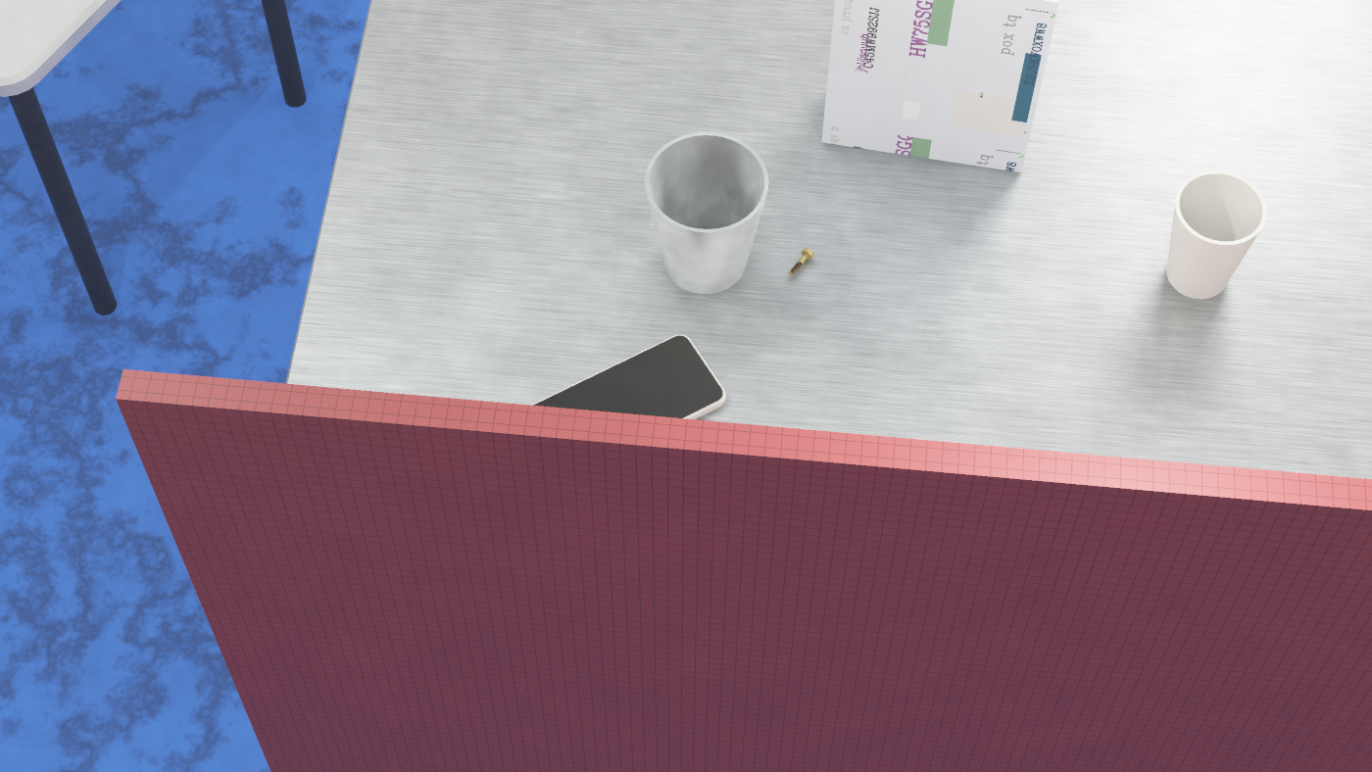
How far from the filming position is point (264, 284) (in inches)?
109.51

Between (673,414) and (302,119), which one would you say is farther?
(302,119)

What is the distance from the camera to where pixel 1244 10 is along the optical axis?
6.127ft

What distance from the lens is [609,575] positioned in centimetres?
142.8

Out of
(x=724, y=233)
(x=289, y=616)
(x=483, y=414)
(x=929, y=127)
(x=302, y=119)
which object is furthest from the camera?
(x=302, y=119)

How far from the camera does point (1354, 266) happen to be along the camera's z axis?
1737 millimetres

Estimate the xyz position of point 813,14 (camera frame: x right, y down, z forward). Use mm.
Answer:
(106, -307, 1863)

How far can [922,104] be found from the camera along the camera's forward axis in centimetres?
173.1

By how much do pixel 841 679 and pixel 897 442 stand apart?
0.30 m

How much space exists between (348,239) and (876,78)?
42.4 cm

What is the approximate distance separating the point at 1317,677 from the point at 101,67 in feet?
6.56

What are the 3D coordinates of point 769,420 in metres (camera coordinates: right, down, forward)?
(0.062, 0.026, 1.664)

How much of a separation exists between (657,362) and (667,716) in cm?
26.2

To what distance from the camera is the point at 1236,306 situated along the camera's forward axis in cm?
171.8

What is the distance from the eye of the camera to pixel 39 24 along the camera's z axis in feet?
7.87

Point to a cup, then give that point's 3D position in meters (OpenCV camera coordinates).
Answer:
(706, 199), at (0.015, -0.143, 1.725)

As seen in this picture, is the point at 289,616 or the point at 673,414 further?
the point at 673,414

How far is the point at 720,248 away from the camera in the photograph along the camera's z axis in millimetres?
1653
